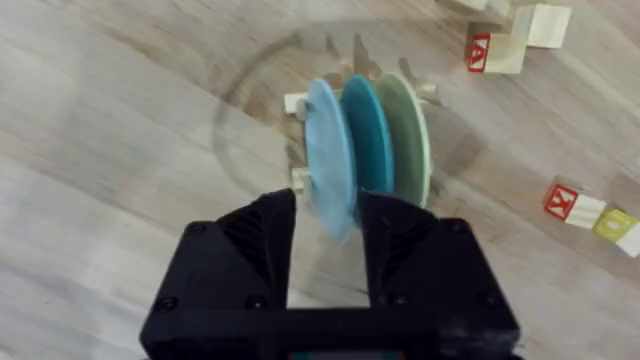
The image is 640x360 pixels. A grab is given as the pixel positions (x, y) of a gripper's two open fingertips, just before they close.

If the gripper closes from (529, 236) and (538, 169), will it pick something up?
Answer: No

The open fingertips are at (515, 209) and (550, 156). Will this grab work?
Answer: No

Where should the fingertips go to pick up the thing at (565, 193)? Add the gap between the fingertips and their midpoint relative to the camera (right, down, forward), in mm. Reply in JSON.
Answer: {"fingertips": [[540, 218], [593, 185]], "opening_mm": 59, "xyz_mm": [238, 27, 359]}

